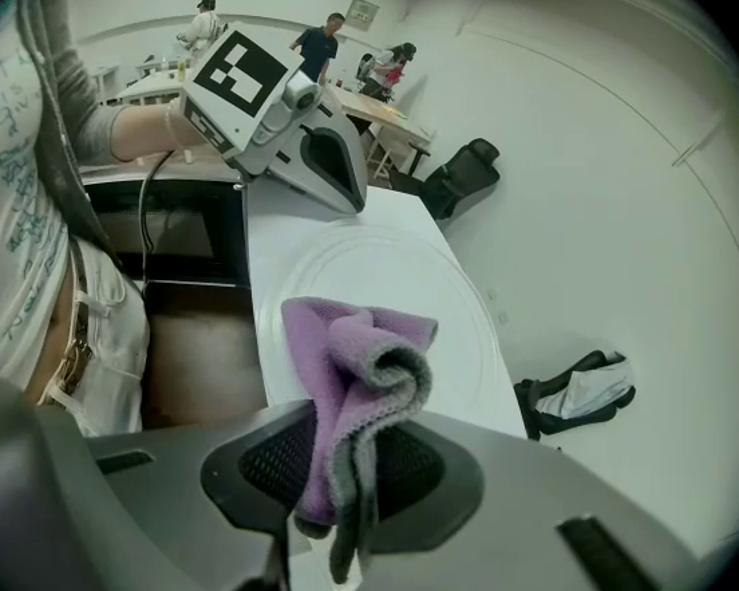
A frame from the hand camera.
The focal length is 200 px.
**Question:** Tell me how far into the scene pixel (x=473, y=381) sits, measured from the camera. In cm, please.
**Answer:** I'd say 16.5 cm.

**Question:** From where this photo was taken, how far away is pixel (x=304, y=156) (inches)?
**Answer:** About 6.5 in.

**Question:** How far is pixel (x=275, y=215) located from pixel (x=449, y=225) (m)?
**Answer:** Straight line: 2.161 m.

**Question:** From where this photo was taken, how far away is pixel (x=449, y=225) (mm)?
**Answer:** It's roughly 2022 mm from the lens.

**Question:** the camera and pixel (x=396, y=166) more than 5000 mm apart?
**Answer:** Nope

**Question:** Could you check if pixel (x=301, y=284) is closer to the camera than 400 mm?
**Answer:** Yep

